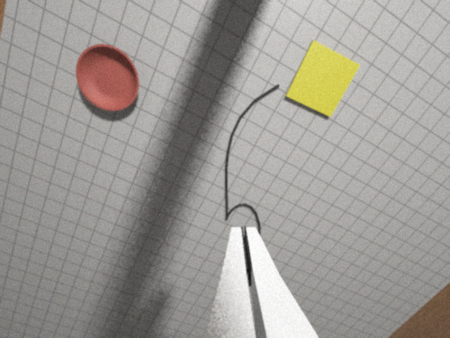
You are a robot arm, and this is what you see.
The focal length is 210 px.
Fingertip proximity: the surface at (74, 32) or the tile? -> the tile
How far to the side of the end effector does the bowl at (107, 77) lie? -> left: 193 mm
How far to the left or right of where the gripper is pointing is the surface at (409, 132)? -> right: 305 mm
How far away along the pointing direction is the bowl from the gripper fingertips? -> 218 mm
